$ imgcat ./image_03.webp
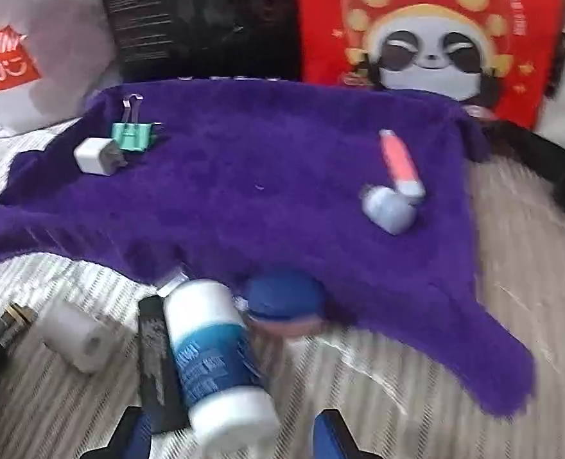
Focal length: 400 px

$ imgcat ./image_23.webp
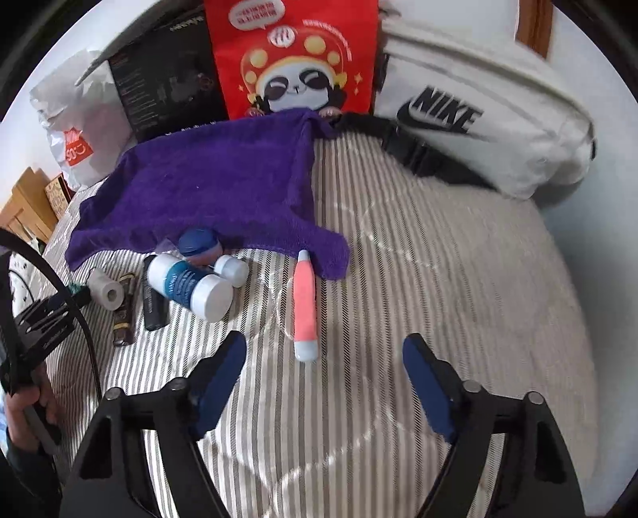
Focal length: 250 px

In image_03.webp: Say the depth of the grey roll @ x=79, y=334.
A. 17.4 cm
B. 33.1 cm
A
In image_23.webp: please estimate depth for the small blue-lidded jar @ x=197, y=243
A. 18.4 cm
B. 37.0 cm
A
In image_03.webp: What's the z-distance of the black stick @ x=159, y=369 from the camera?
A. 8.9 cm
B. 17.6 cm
B
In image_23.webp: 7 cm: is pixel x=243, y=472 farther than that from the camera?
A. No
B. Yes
B
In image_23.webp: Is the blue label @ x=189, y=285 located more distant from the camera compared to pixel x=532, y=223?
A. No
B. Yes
A
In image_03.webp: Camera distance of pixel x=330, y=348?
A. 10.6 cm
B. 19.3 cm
B
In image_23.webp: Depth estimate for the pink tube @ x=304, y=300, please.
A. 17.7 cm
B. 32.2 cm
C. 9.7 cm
A
